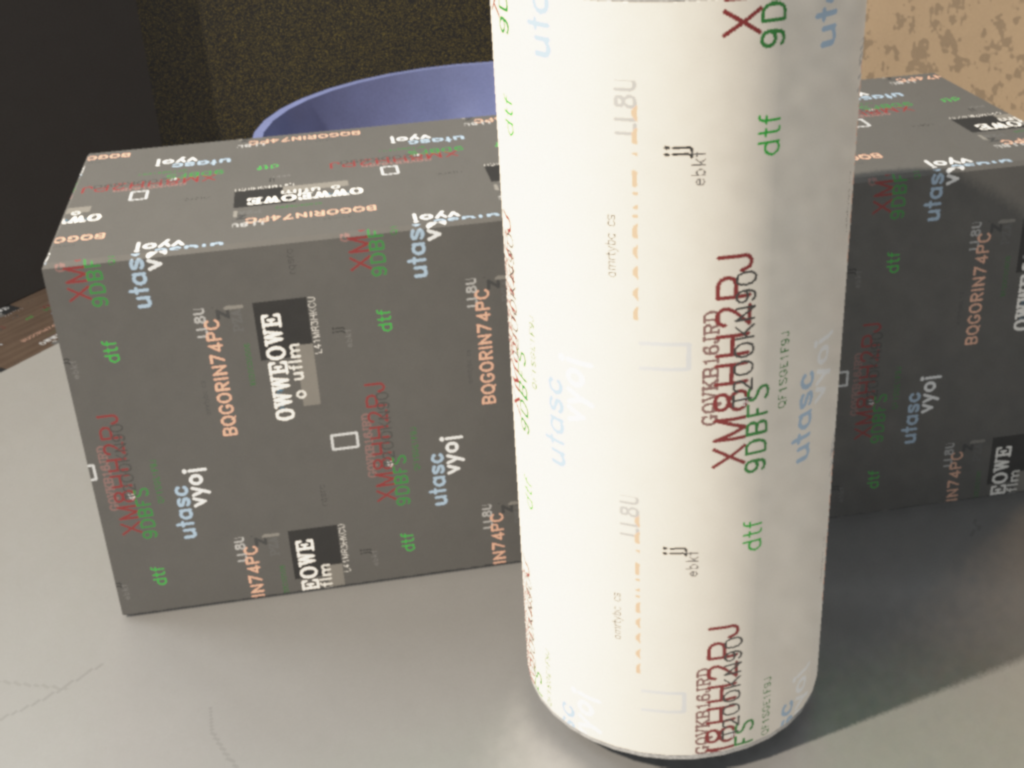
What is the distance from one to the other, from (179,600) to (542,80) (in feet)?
0.479

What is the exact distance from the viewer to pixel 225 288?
0.241m

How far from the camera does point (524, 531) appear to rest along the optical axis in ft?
0.732

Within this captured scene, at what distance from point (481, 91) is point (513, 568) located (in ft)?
0.780

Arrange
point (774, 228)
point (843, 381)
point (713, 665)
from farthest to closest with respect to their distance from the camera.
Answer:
point (843, 381)
point (713, 665)
point (774, 228)

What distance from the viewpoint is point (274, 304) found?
0.244 m

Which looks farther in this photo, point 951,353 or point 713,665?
point 951,353

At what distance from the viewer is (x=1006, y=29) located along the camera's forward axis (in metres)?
0.342

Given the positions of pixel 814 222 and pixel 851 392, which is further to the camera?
pixel 851 392

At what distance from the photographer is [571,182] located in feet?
0.588

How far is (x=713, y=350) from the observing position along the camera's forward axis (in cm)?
18.5

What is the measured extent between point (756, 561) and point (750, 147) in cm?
6.7

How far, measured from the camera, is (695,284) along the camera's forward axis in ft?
0.591

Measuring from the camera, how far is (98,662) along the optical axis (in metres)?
0.257

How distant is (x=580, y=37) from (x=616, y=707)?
111 mm

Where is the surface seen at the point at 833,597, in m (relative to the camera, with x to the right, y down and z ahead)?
(0.065, 0.043, 0.264)

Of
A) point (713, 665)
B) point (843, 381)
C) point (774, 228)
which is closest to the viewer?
point (774, 228)

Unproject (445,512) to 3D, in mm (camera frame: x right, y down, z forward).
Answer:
(-14, 27, 271)

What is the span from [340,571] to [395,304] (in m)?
0.061

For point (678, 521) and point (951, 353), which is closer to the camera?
point (678, 521)

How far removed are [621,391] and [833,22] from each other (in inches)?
2.29

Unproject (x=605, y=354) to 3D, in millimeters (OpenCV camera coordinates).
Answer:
(13, -4, 189)

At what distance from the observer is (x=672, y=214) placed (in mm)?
176
